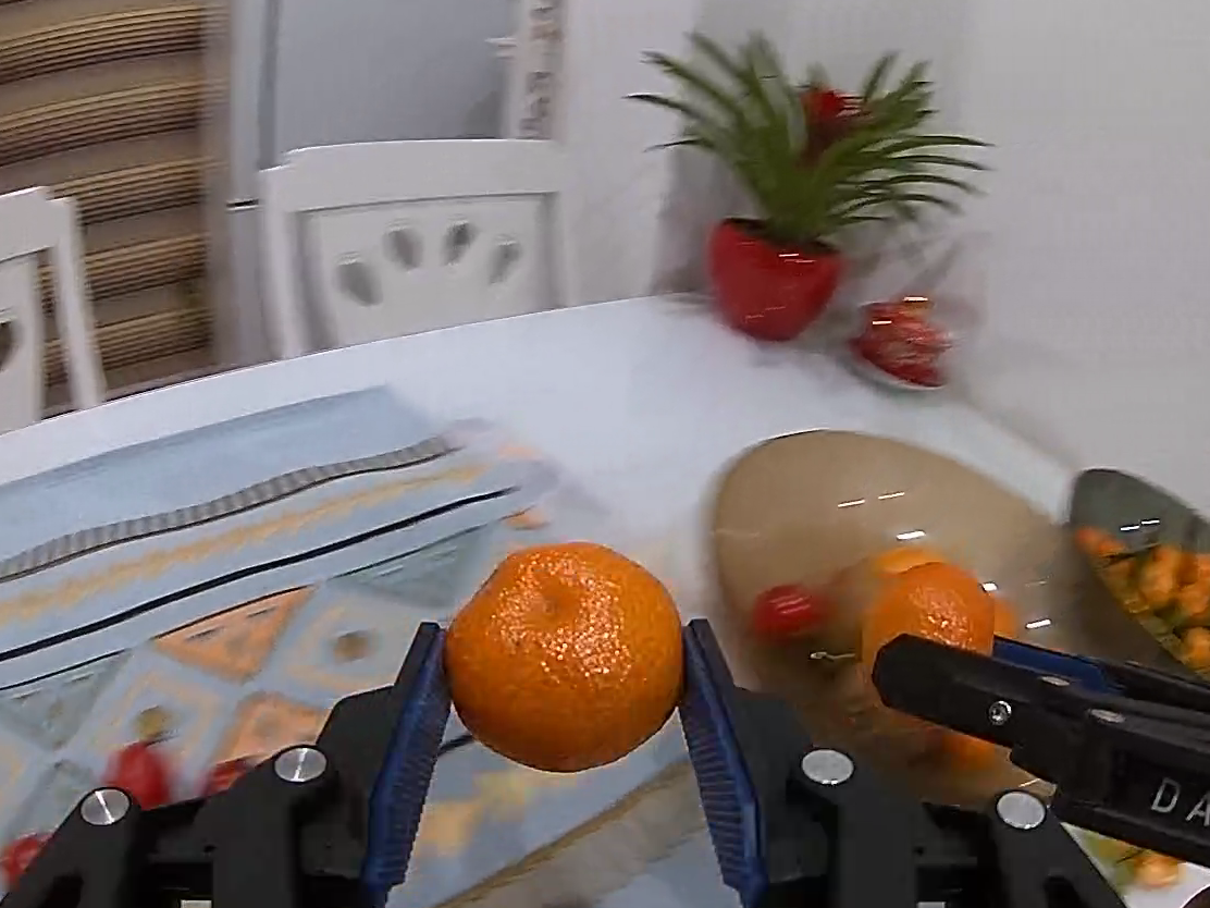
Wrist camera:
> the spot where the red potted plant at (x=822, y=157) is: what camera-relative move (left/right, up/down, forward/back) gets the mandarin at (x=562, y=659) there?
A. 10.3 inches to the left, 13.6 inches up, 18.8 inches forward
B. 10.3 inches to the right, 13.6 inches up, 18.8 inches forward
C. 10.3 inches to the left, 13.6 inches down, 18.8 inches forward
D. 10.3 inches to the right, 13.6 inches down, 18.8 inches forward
B
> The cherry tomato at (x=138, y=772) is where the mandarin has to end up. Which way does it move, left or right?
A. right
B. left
B
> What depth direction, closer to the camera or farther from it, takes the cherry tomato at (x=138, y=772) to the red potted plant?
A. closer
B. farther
B
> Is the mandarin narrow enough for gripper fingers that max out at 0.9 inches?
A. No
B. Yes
A
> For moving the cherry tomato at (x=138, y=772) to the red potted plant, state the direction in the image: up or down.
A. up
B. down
A
